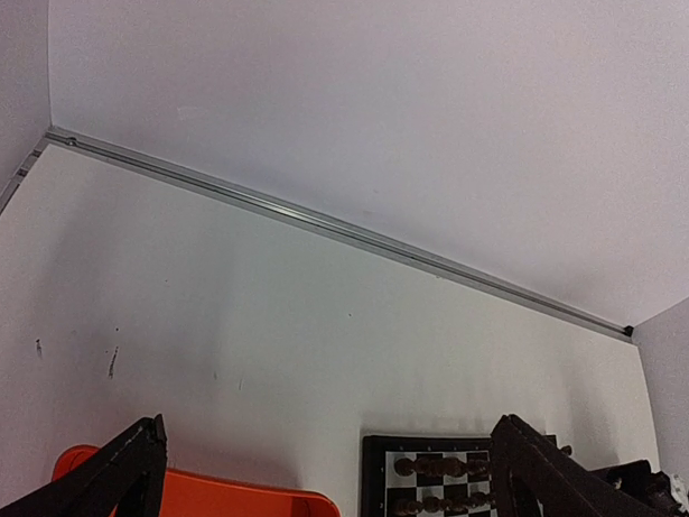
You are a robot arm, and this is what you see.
depth at pixel (448, 176) (mm) = 394
pixel (10, 125) to pixel (28, 296) dist (mm) = 165
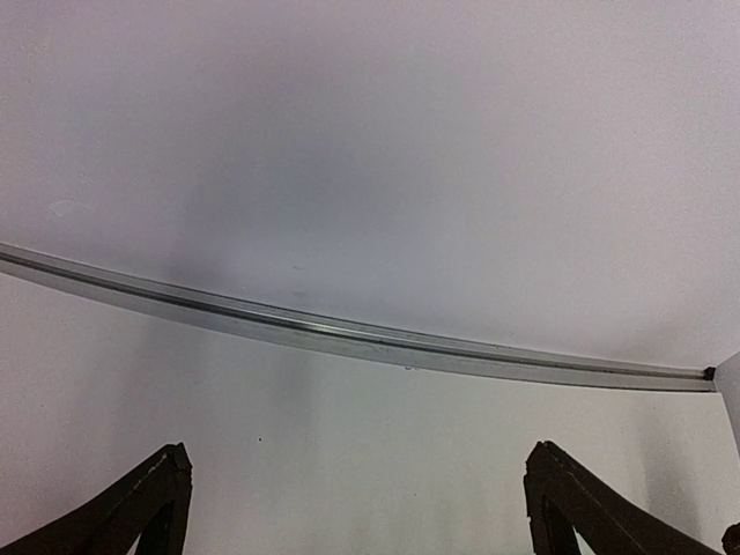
depth at pixel (238, 383) (mm) = 292
pixel (522, 192) to pixel (221, 386) dist (mm) = 266
